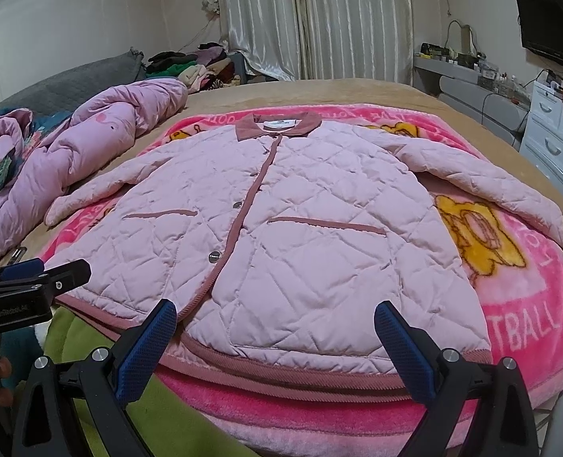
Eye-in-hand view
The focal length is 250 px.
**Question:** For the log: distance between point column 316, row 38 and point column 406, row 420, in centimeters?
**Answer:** 299.6 cm

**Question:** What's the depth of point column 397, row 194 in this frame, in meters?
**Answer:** Around 0.324 m.

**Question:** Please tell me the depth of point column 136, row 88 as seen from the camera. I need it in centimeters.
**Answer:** 84.7 cm from the camera.

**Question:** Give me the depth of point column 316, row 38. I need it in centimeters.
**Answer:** Maybe 207.5 cm.

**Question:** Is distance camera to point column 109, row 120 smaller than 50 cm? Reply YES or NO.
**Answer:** NO

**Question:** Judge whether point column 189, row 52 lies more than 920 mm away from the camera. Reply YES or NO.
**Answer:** YES

